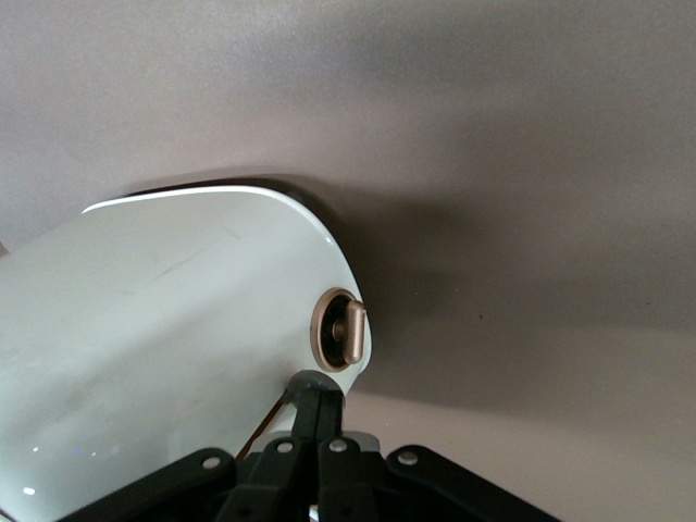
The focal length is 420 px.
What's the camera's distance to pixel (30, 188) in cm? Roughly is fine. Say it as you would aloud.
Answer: thirty-five centimetres
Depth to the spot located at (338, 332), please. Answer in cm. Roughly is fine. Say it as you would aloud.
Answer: twenty centimetres
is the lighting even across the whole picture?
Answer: no, there's a dark shadow on the surface to the right of the white object.
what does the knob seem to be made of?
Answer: it looks like copper-coloured metal, or plastic with that kind of finish.
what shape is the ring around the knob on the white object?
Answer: it's round, looking like an oval from this angle.
